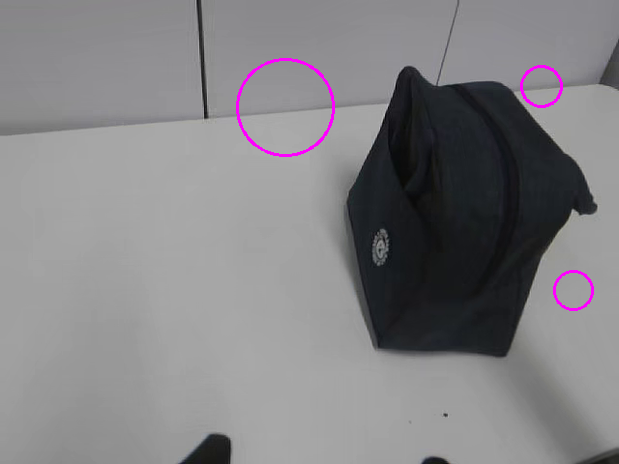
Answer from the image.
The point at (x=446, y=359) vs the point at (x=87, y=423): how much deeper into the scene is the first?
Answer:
49 millimetres.
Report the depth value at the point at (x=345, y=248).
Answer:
428 millimetres.
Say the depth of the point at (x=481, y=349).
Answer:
370 millimetres.
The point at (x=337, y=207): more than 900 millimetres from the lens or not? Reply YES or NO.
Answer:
NO.
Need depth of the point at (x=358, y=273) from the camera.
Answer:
411 millimetres.
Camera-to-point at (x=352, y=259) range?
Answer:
421 millimetres.
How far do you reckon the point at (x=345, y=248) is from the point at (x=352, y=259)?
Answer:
13 millimetres.
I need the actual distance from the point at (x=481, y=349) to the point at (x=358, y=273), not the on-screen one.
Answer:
114 millimetres.
